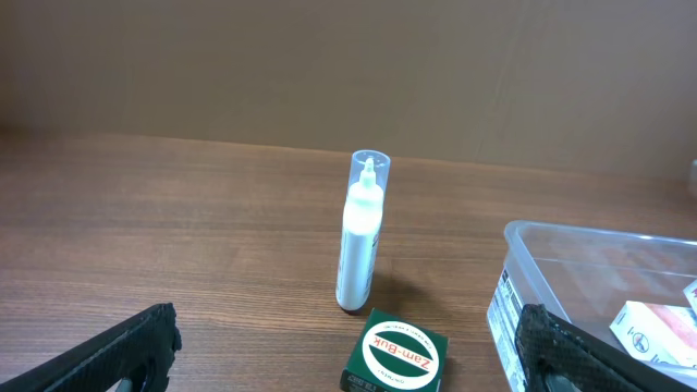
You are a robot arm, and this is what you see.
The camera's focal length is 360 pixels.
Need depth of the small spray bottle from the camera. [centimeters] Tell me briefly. Looking through the camera, the small spray bottle is about 27.1 cm away.
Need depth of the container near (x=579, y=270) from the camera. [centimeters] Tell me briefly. Looking through the camera, the container near (x=579, y=270) is about 30.8 cm away.
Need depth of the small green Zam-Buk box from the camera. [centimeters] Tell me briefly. Looking through the camera, the small green Zam-Buk box is about 25.6 cm away.
